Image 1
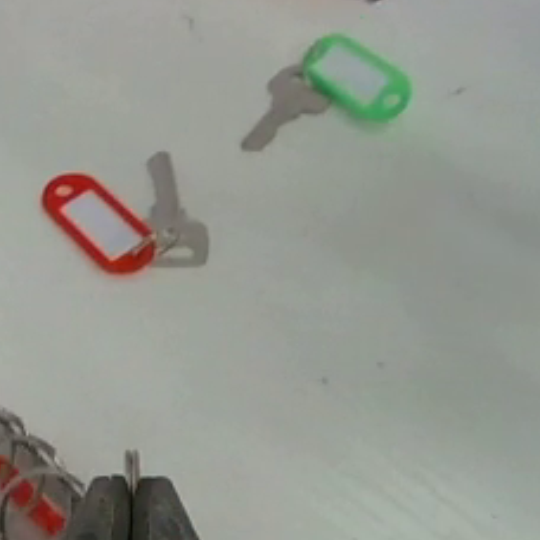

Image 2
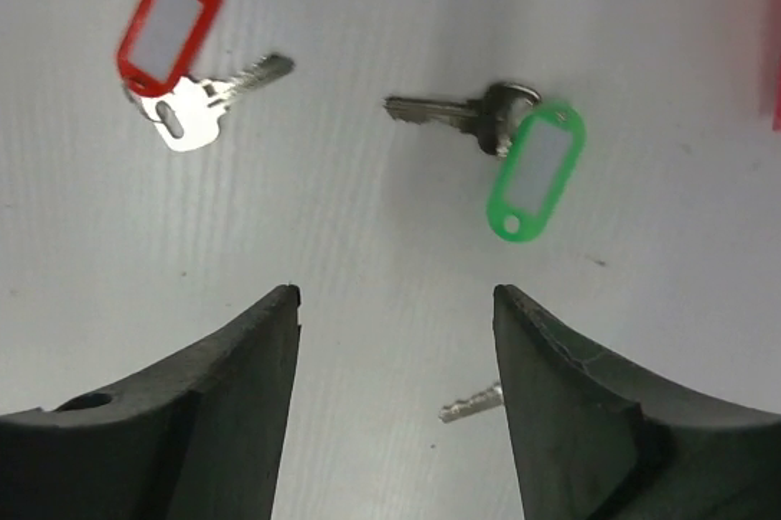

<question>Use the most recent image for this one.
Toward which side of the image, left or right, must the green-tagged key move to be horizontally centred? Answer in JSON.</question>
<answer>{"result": "left"}</answer>
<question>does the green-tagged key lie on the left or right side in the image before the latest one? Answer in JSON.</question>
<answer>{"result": "right"}</answer>
